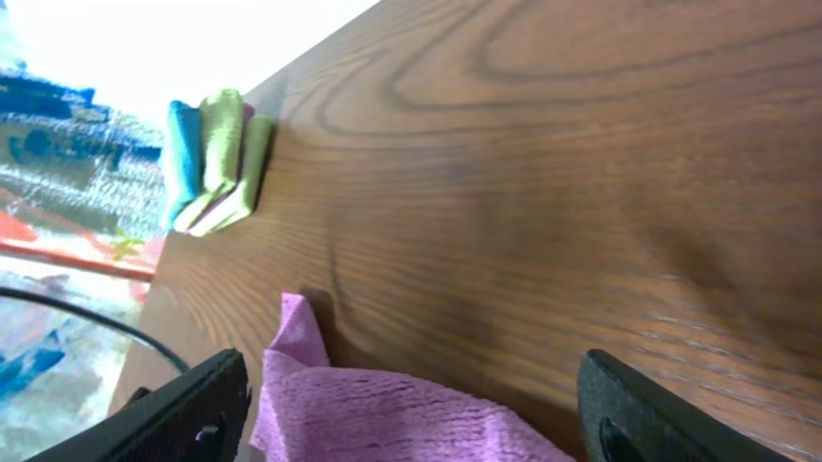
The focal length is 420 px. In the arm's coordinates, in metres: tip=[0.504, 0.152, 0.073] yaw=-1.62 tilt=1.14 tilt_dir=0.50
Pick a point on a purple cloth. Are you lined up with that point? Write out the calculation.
Purple cloth: at (341, 415)
Going straight down, the gripper lands at: (584, 399)
Gap right in the image ≈ -0.108 m
Gap up in the image ≈ -0.003 m
Image right, in the arm's axes = (cos(yaw), sin(yaw)) = (cos(-1.62), sin(-1.62)) = (-0.049, -0.999)
Image up, in the arm's axes = (-sin(yaw), cos(yaw)) = (0.999, -0.049)
Move = gap right · image right + gap up · image up = -0.108 · (-0.049, -0.999) + (-0.003) · (0.999, -0.049) = (0.002, 0.108) m
Goal = tip + move = (0.504, 0.152) + (0.002, 0.108) = (0.506, 0.260) m
Length of the move = √(0.002² + 0.108²) = 0.108 m
Lined up (within 0.02 m)? 0.108 ≥ 0.02, so no
